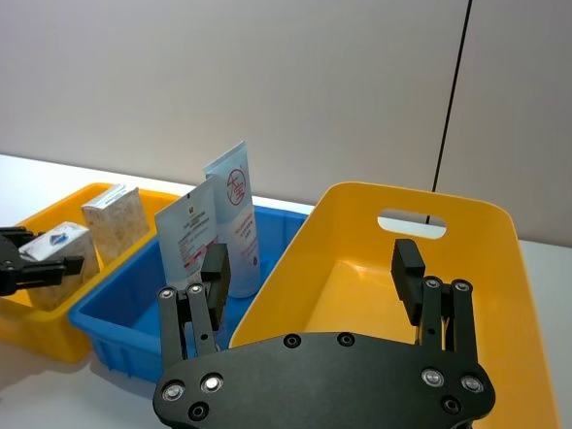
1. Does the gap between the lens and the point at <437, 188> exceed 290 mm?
yep
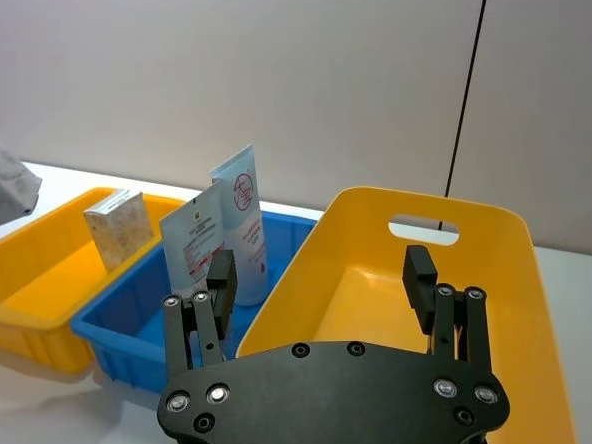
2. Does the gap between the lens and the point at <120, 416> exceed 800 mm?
nope
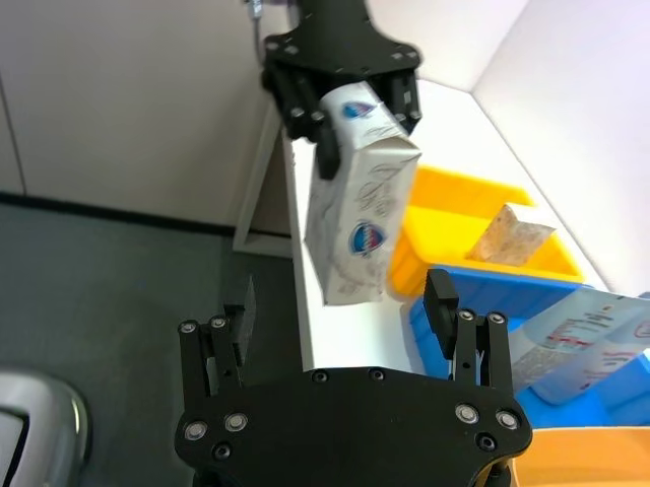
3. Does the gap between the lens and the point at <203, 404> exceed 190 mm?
nope
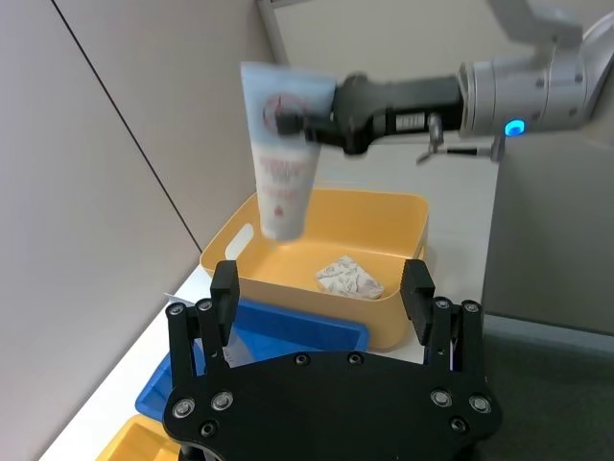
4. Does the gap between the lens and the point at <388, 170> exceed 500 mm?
yep
